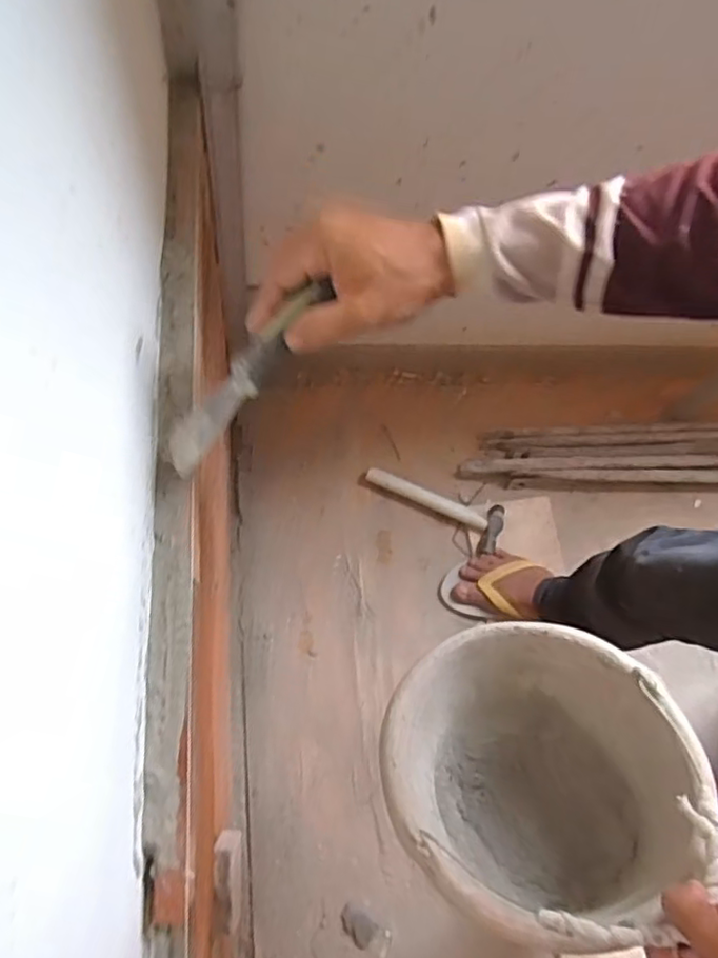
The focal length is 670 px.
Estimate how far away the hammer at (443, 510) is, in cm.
117.7
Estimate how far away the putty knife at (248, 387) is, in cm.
46.8
